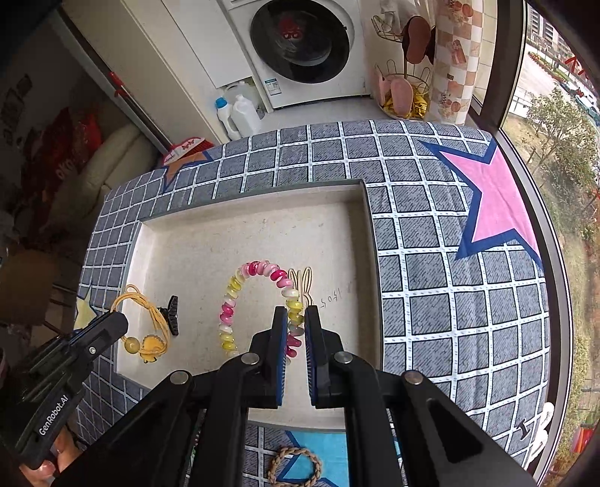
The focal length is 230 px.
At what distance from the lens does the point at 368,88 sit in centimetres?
98.1

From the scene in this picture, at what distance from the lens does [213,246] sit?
24.9cm

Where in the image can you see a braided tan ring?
[296, 466]

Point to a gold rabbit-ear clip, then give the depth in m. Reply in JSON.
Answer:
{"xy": [305, 284], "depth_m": 0.204}

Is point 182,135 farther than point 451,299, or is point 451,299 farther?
point 182,135

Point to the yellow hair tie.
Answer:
(146, 318)

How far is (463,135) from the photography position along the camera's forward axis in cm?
21.7

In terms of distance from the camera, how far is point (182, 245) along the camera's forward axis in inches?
10.43

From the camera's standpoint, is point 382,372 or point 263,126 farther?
point 263,126

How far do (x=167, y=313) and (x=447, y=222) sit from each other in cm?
30.4

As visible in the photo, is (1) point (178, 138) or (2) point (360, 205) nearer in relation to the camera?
(2) point (360, 205)

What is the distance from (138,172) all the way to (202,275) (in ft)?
3.87

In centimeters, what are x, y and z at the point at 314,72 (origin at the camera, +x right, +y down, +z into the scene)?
(9.9, -86.5, 83.1)

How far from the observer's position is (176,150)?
96.0 centimetres

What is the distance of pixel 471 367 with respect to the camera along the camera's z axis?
5.46 inches

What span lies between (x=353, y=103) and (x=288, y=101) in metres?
0.37

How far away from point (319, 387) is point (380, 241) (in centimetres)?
16.4

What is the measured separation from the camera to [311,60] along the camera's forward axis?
2.523ft

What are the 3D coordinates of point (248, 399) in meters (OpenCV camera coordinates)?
(-0.015, 0.048, 0.065)

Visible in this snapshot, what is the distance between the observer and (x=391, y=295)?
186 mm
